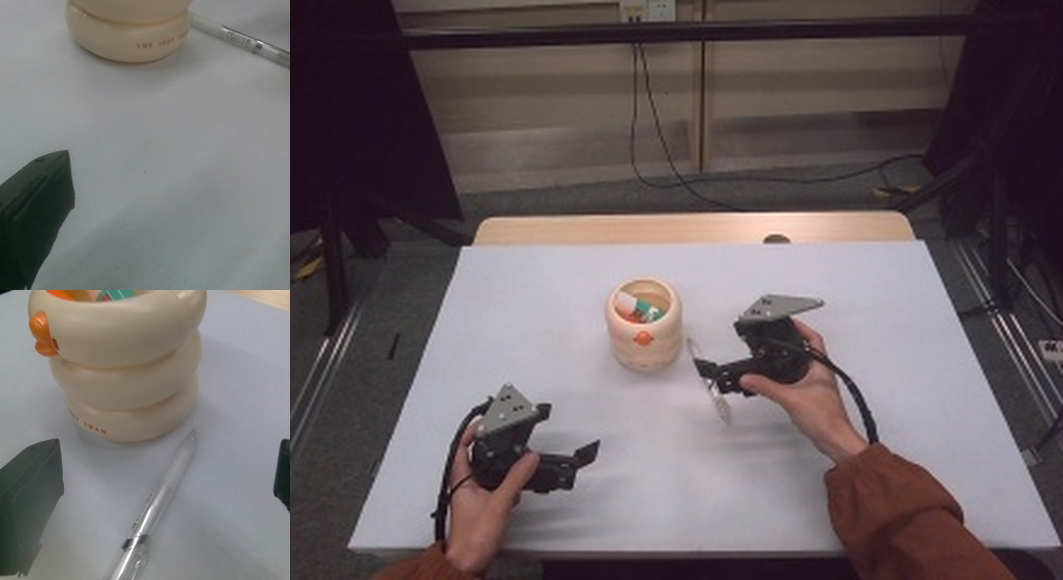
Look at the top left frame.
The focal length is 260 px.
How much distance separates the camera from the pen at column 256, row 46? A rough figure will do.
~9 in
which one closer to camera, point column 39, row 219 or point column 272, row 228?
Point column 39, row 219
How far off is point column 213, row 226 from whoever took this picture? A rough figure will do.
~5 in
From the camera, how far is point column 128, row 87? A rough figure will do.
~8 in
